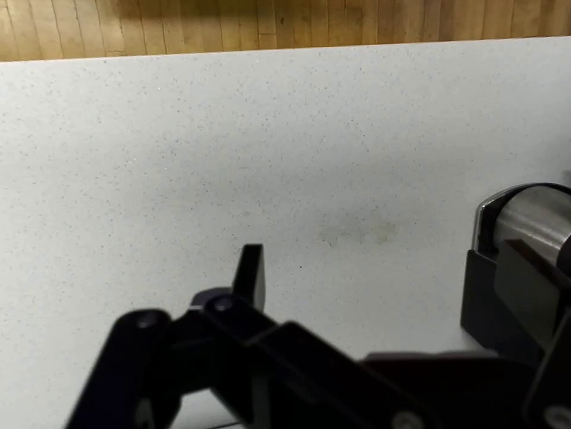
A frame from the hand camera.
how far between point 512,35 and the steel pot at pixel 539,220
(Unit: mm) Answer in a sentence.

My estimate is 1166 millimetres.

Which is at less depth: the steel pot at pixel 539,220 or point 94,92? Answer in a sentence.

Point 94,92 is closer.

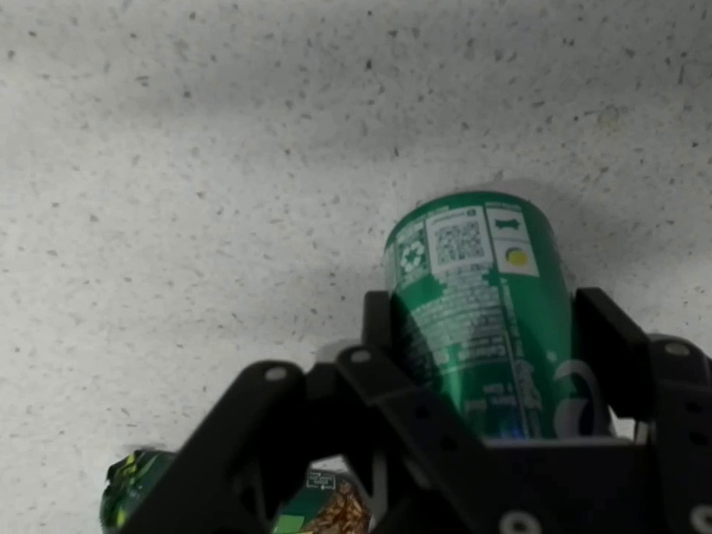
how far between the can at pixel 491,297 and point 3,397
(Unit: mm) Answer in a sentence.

My estimate is 199 millimetres.

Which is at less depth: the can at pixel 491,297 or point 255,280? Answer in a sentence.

The can at pixel 491,297 is closer.

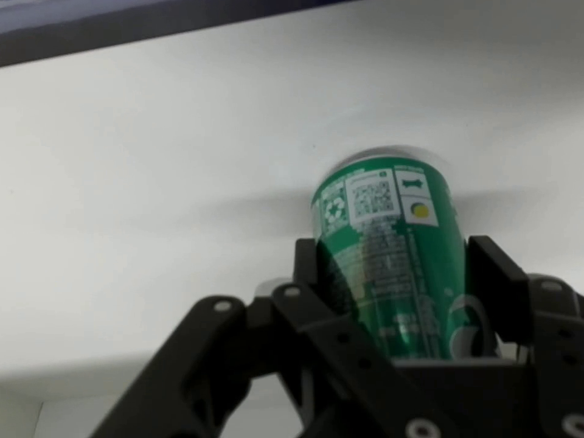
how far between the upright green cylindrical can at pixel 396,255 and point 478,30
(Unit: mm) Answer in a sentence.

My estimate is 74 millimetres.

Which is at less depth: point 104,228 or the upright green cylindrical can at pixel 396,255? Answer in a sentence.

The upright green cylindrical can at pixel 396,255 is closer.

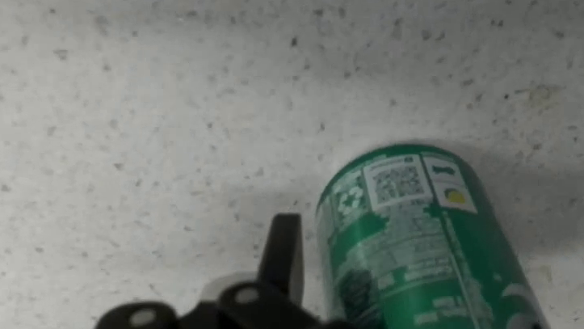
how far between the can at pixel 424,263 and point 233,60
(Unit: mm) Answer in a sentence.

My estimate is 80 millimetres.

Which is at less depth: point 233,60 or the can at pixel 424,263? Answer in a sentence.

The can at pixel 424,263 is closer.

